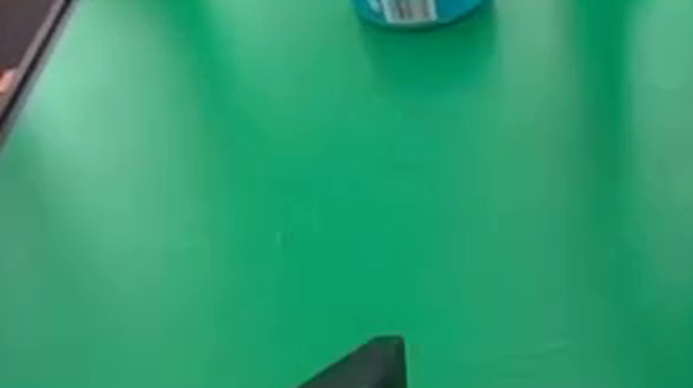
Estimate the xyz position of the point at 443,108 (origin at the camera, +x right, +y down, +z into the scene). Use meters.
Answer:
(0.049, -0.043, 0.384)

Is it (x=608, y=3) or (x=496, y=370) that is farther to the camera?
(x=608, y=3)

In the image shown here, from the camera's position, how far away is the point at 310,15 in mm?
467

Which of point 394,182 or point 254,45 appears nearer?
point 394,182

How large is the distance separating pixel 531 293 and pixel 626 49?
15.7 centimetres

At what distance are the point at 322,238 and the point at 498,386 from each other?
111 millimetres

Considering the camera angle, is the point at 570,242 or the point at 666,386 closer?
the point at 666,386

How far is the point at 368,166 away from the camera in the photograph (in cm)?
37.0

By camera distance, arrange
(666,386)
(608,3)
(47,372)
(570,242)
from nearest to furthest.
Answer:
(666,386), (570,242), (47,372), (608,3)

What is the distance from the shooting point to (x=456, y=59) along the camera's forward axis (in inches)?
16.04

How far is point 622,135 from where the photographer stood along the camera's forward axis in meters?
0.340

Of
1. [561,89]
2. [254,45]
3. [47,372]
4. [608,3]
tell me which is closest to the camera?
[47,372]

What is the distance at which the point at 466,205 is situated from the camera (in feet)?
1.107

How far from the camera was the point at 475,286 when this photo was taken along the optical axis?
30.7 centimetres

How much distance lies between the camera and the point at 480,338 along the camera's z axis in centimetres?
29.1

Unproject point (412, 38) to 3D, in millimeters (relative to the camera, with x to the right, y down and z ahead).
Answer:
(38, -86, 428)

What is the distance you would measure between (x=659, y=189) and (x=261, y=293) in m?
0.178

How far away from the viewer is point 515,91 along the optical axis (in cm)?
37.9

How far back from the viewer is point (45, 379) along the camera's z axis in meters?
0.336

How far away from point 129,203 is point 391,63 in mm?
151

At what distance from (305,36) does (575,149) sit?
7.20 inches

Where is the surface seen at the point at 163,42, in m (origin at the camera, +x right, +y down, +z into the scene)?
(-0.105, -0.089, 0.485)

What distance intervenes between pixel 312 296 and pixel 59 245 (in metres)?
0.136
